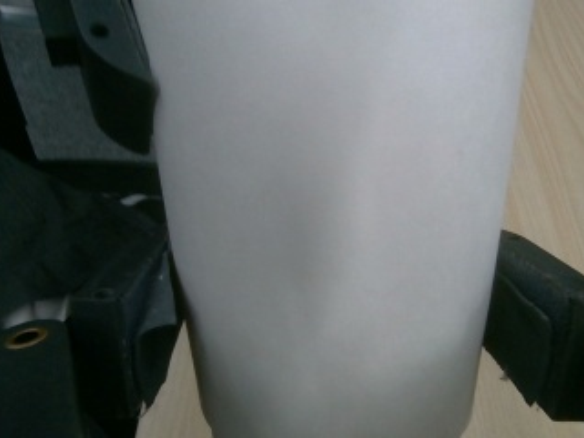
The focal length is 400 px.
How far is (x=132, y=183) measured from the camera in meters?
0.39

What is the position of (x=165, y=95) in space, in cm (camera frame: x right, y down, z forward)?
(-1.9, -1.9, 6.0)

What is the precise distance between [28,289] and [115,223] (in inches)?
3.10

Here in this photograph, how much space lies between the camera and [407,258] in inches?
2.44

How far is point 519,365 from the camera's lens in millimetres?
79

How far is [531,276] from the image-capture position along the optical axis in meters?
0.08

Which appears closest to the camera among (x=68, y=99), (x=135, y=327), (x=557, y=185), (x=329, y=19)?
(x=329, y=19)

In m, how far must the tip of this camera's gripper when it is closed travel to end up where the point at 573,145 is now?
0.24

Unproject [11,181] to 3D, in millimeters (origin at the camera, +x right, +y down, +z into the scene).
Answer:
(-214, -29, 297)

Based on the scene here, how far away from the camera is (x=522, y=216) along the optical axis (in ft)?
0.76

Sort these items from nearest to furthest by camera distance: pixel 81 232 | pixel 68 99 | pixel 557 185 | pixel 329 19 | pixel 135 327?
pixel 329 19 < pixel 135 327 < pixel 557 185 < pixel 81 232 < pixel 68 99

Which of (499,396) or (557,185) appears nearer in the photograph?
(499,396)

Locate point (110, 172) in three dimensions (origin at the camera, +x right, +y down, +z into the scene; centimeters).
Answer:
(-18.4, -4.7, 39.8)

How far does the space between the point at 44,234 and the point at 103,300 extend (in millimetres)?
259

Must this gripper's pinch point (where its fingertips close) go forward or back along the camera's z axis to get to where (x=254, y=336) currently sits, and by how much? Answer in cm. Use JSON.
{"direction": "back", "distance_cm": 4.4}

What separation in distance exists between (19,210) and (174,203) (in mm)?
277

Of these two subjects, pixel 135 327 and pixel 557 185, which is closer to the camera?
pixel 135 327

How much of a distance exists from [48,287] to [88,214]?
0.227ft

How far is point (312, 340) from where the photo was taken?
6.6 centimetres

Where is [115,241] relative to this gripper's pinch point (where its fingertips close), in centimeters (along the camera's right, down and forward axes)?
(-13.9, 1.1, 18.3)

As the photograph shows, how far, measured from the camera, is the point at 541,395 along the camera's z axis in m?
0.07

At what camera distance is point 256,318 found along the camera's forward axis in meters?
0.07

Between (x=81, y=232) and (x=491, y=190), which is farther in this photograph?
(x=81, y=232)

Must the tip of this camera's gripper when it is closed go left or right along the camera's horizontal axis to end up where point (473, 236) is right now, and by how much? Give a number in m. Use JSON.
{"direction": "right", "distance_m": 0.023}

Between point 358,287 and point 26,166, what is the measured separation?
1.118 ft

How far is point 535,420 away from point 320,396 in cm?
16.0

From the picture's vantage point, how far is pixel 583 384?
0.07 metres
